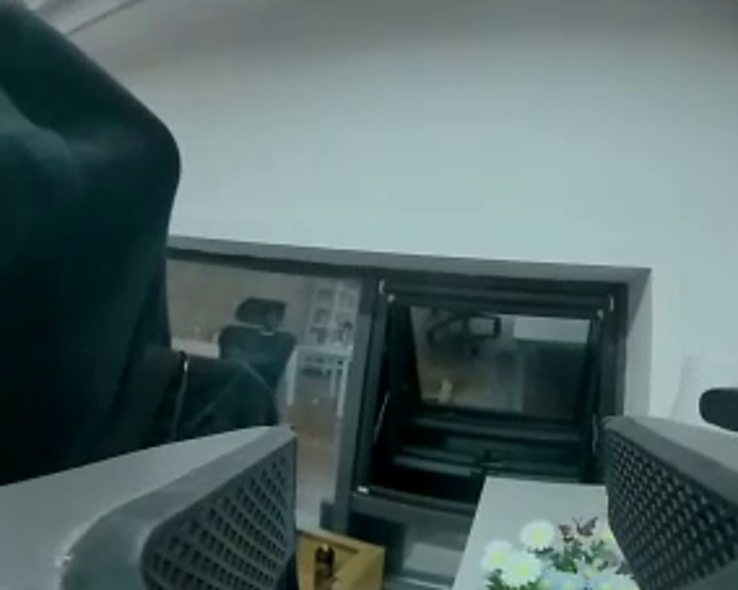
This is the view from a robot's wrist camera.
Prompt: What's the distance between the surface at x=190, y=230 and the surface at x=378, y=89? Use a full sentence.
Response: The estimated distance from the surface at x=378, y=89 to the surface at x=190, y=230 is 0.94m.

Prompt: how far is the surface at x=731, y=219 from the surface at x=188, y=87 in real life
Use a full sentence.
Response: The vector from the surface at x=188, y=87 to the surface at x=731, y=219 has a length of 2.35m.

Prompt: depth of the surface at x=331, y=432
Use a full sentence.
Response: The camera is separated from the surface at x=331, y=432 by 1.58m.

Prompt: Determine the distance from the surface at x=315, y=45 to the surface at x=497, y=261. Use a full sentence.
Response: The straight-line distance between the surface at x=315, y=45 and the surface at x=497, y=261 is 1.22m.

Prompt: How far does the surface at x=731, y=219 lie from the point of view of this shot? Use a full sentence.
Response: The estimated depth of the surface at x=731, y=219 from the camera is 0.82m.

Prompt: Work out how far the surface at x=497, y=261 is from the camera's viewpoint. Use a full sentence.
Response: From where the picture was taken, the surface at x=497, y=261 is about 1.09m away.

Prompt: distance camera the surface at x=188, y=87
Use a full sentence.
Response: The surface at x=188, y=87 appears at a camera distance of 1.77m.

